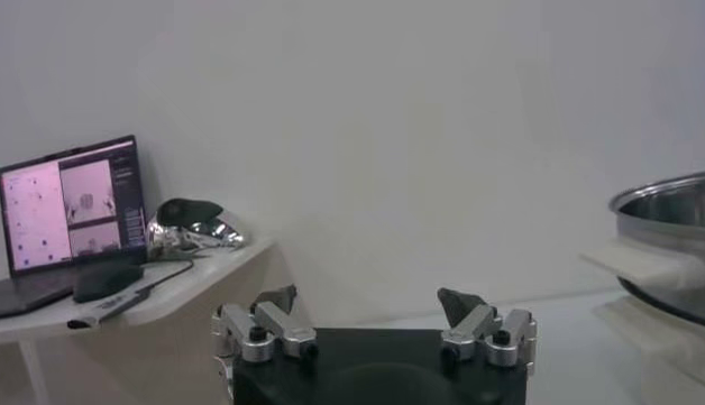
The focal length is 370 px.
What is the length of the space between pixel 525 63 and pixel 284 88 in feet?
1.43

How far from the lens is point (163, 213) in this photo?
27.15 inches

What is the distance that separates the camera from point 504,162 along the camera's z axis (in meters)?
0.65

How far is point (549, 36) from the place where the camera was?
2.022ft

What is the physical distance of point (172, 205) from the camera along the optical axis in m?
0.69

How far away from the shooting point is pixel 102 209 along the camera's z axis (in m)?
0.77

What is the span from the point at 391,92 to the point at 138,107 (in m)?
0.52

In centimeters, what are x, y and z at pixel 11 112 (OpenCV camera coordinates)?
(-75.8, -20.0, 82.2)

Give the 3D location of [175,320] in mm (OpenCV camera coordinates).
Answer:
(-390, 260, 813)

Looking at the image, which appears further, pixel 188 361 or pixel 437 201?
pixel 188 361

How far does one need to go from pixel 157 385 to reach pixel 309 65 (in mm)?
785

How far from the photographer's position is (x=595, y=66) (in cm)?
60.9

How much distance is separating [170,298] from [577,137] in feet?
2.21

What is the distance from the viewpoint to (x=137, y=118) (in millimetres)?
771

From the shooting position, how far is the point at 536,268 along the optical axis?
667 millimetres

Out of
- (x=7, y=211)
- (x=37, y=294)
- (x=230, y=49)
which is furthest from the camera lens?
(x=7, y=211)

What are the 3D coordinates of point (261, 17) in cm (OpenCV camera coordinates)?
(-17.3, -35.0, 69.8)

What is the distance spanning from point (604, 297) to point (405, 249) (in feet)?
1.13

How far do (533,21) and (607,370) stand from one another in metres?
0.54

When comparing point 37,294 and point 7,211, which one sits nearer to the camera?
point 37,294

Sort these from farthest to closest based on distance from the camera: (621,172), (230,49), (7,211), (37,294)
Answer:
(7,211) → (230,49) → (621,172) → (37,294)

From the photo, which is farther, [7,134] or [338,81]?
[7,134]

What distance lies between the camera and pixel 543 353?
0.51 m
